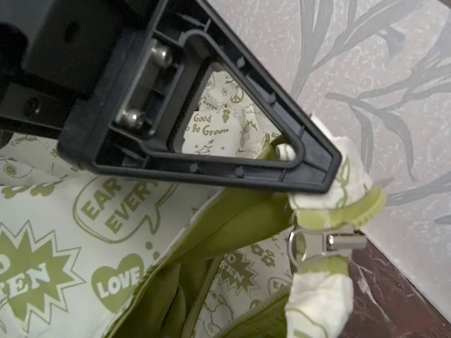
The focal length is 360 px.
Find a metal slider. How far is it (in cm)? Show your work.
Location: (309, 245)
Opposite edges: (288, 251), (363, 233)
Size in the image = sqrt((363 - 288)^2 + (251 - 233)^2) = 77 px
True size: about 2.7 cm
Depth = focal length * true size / size in the image = 360 * 2.7 / 77 = 12.6 cm
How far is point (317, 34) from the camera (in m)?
0.679
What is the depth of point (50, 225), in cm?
19.8
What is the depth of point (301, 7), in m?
0.692
